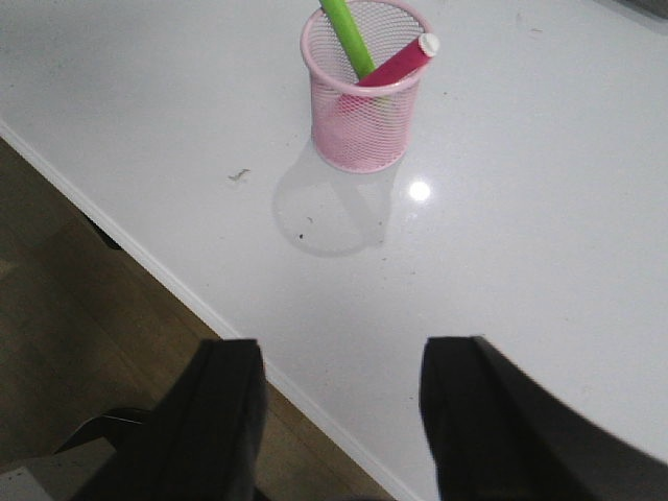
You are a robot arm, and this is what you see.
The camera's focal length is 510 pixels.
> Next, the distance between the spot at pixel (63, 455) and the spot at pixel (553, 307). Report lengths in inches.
29.0 inches.
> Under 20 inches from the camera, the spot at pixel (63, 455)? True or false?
False.
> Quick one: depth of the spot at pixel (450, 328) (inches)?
14.1 inches.
